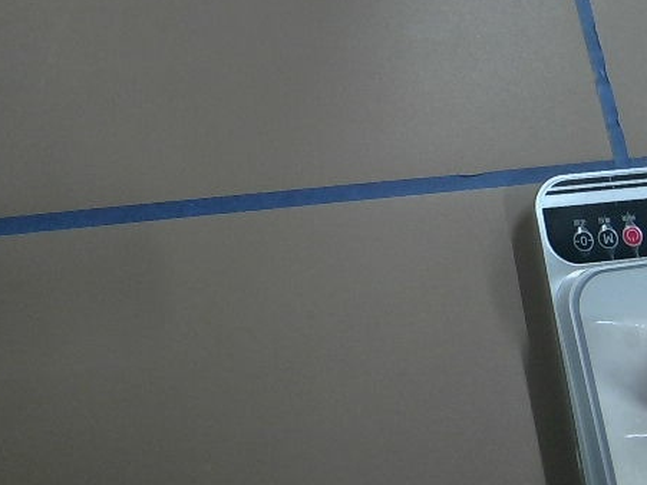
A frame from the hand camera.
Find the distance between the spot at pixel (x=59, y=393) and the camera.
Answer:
around 350mm
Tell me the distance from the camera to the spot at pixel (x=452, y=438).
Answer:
around 360mm
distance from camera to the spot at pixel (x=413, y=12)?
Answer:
around 406mm
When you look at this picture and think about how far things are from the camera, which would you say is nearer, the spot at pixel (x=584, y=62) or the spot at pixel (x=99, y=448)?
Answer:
the spot at pixel (x=99, y=448)
